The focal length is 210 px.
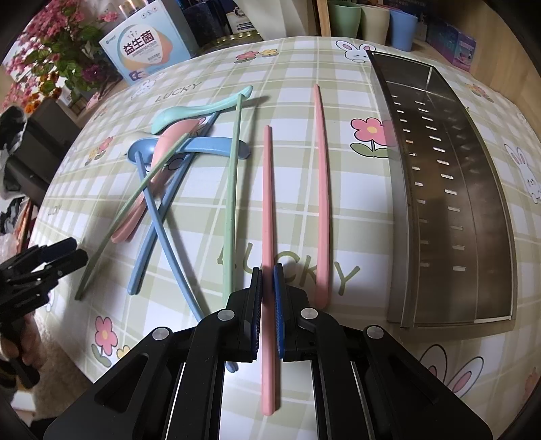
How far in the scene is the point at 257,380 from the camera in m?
0.104

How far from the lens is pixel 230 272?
0.135 m

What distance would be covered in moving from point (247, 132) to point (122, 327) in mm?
215

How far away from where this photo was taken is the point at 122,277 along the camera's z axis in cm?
15.4

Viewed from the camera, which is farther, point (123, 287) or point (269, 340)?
point (123, 287)

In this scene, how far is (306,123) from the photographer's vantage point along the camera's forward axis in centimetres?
17.7

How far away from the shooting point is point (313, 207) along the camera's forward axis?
0.143 meters

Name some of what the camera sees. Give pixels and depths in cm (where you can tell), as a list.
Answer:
- metal tray (450,189)
- pink chopstick (267,210): 14.7 cm

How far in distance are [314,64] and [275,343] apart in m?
0.328

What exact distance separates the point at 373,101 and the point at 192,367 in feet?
0.849

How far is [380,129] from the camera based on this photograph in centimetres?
15.9

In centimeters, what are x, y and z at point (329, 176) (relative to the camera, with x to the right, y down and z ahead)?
(4.7, -3.7, 15.0)

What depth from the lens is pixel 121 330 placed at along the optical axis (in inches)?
5.28

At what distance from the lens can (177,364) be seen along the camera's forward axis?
6.1 cm

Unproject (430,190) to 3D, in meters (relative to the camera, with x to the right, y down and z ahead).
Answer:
(0.129, -0.027, 0.127)

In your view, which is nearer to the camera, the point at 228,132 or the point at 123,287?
the point at 123,287

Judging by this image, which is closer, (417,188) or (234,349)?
(234,349)

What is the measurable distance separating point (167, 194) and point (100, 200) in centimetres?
13.5
